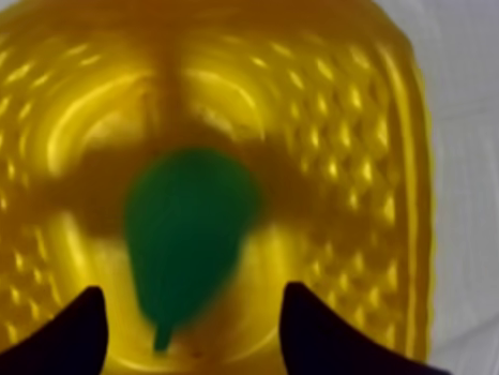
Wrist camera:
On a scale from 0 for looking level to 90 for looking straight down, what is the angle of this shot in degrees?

76

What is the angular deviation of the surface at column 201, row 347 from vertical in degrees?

86

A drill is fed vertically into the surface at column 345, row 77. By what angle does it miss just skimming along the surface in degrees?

19

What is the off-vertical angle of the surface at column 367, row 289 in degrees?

15

